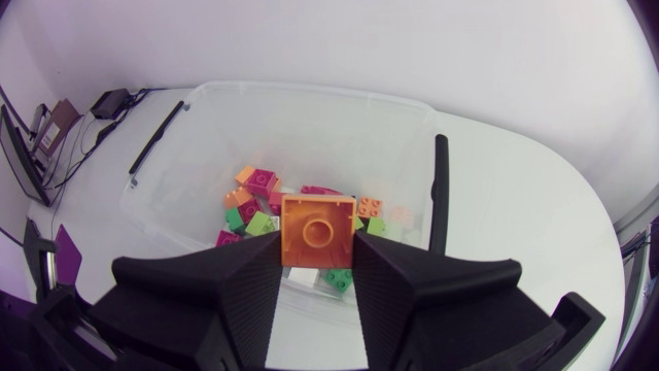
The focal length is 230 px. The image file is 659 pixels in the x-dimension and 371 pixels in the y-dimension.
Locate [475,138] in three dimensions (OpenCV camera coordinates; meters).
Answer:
(0.308, -0.070, 0.389)

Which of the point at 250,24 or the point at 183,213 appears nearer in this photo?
the point at 183,213

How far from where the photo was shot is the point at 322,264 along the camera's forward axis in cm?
10.2

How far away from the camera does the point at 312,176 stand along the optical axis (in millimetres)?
324

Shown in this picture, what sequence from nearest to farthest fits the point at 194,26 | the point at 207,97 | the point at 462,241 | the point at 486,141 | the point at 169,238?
the point at 169,238, the point at 207,97, the point at 462,241, the point at 486,141, the point at 194,26

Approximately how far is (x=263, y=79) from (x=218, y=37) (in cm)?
15.4

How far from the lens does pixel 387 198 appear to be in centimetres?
30.4

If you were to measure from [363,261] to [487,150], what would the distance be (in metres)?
0.43

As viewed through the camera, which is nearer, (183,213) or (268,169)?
(183,213)

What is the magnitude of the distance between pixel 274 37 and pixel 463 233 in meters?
0.50

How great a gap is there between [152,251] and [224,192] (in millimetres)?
187

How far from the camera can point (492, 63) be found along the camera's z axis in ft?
1.04

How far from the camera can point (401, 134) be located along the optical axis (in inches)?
8.80

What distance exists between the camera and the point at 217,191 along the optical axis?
320 mm

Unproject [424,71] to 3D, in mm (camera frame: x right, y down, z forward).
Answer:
(203, -198, 392)

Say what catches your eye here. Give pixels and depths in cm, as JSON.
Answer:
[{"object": "orange brick", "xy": [317, 229], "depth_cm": 10.2}]

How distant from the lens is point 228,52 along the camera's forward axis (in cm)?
46.7

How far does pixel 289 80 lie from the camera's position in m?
0.50
